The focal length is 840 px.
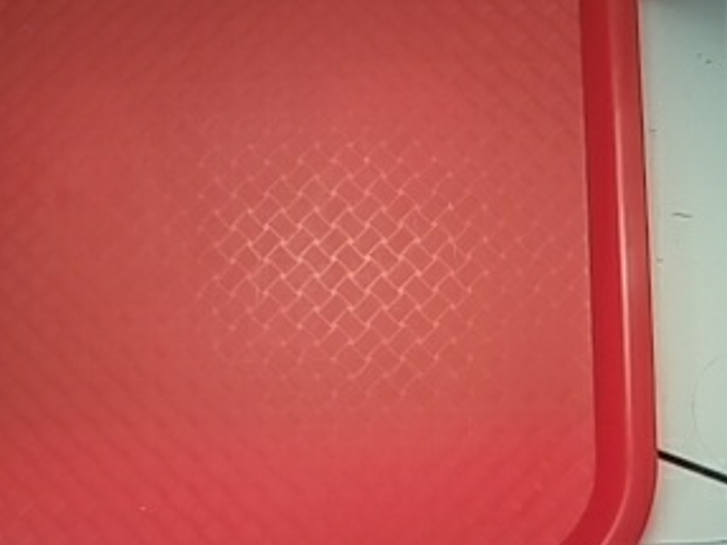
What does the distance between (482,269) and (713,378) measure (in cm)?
8.9

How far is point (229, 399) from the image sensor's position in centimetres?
29.0

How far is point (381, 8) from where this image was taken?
1.032 ft

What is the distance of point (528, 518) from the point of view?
10.77 inches

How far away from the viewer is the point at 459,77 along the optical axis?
307 mm

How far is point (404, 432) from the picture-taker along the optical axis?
0.928 ft

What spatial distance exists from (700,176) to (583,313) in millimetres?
66

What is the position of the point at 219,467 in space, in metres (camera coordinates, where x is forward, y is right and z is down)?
(0.286, -0.050, 0.067)

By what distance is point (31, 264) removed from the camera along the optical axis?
0.306 meters

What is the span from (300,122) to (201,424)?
0.112 metres

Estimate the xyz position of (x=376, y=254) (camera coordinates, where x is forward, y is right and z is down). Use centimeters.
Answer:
(29.6, 0.4, -0.6)

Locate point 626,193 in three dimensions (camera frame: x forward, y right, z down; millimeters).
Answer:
(283, 89, -27)

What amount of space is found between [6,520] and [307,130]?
17.3 centimetres

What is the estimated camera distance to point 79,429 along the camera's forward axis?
293mm

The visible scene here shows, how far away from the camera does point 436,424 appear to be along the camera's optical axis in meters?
0.283

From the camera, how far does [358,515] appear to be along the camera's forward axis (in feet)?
0.914

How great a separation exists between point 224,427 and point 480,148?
0.133m

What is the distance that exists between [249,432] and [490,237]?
0.353 ft
